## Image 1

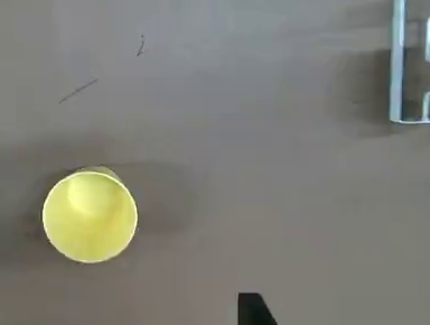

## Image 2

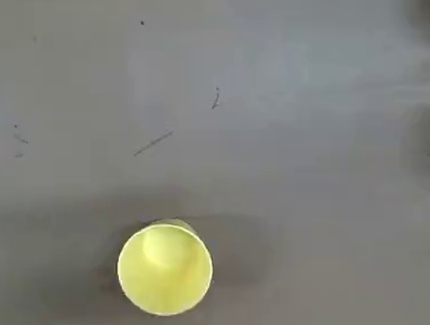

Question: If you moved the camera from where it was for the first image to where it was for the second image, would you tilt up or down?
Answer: up

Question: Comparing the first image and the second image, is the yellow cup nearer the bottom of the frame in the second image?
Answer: yes

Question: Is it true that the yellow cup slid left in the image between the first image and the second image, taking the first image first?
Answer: no

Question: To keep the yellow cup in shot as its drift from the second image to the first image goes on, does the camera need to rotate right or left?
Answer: left

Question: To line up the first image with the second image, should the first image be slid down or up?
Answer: down

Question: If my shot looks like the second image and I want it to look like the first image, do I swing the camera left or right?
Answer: right

